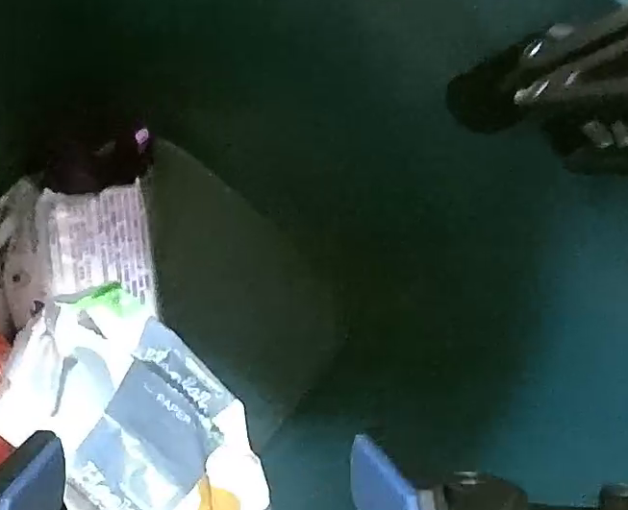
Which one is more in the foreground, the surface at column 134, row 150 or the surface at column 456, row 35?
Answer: The surface at column 456, row 35.
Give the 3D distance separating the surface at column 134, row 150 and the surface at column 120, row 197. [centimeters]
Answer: 2.3 cm.
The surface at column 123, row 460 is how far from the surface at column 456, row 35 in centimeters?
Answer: 16.4 cm.
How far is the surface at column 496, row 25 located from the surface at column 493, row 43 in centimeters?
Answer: 0.6 cm.
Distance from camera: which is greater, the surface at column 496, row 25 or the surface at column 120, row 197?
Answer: The surface at column 120, row 197.
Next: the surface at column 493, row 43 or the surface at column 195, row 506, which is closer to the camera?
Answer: The surface at column 493, row 43.
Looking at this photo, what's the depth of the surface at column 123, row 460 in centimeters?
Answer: 22.5 cm.
